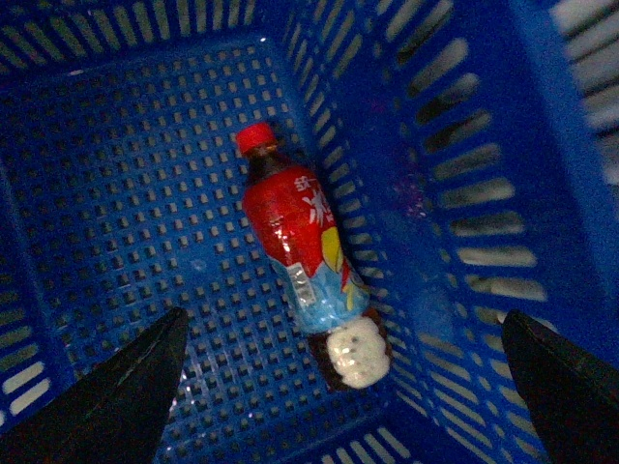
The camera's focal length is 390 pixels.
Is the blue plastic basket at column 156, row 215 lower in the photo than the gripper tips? No.
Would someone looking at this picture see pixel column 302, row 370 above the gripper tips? No.
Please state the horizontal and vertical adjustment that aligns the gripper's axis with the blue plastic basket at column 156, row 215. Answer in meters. Move the gripper 0.142 meters left and 0.081 meters down.
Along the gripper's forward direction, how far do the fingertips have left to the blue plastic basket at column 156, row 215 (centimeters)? It's 22.2 centimeters.
